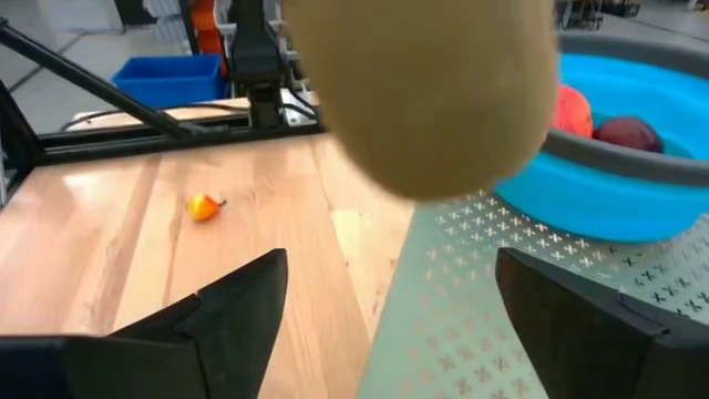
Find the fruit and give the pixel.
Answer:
(427, 89)

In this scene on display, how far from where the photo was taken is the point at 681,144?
254 mm

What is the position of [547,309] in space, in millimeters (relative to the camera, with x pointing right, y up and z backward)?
(44, -25, -82)

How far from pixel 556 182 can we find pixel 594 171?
2.2 centimetres

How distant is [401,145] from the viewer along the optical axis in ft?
0.225

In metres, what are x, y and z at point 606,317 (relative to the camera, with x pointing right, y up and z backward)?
(0.046, -0.021, -0.065)

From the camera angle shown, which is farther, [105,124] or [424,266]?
[105,124]

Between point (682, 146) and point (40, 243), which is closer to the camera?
point (682, 146)

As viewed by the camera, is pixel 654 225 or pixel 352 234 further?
pixel 352 234

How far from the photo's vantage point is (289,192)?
1.653 ft

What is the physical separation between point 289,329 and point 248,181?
0.254 metres

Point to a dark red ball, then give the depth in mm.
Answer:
[632,133], 239 mm

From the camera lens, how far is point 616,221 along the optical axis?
195 millimetres

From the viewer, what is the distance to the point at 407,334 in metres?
0.171

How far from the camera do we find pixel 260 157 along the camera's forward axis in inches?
22.53

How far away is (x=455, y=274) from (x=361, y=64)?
161 mm

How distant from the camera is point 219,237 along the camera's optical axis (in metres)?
0.433

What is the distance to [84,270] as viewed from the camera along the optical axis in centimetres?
39.0

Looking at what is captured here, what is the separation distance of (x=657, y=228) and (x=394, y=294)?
0.150 metres
